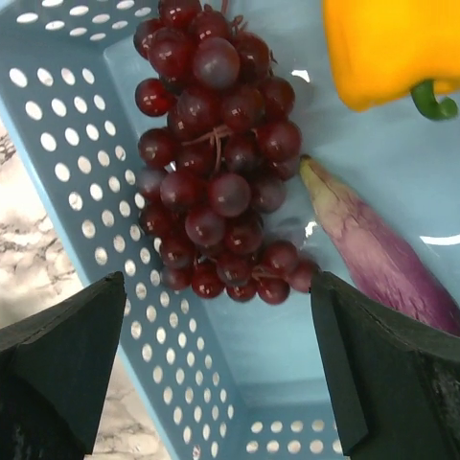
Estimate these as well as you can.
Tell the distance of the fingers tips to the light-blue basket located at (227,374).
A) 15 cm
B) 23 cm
A)

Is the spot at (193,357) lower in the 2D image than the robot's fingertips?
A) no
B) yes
B)

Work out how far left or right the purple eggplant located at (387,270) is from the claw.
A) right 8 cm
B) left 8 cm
A)

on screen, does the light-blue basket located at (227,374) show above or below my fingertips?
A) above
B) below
B)

